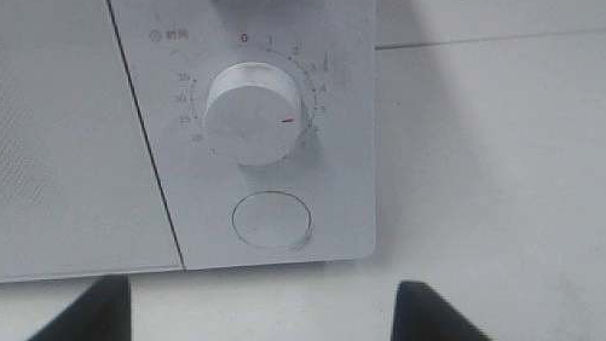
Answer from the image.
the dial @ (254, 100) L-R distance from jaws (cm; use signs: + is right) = -0.2
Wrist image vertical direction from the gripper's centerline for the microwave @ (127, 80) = up
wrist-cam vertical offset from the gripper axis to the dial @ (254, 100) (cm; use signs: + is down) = -1.5
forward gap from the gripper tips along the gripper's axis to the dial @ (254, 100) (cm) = 11.1
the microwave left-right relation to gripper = left
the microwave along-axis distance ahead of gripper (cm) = 13.0
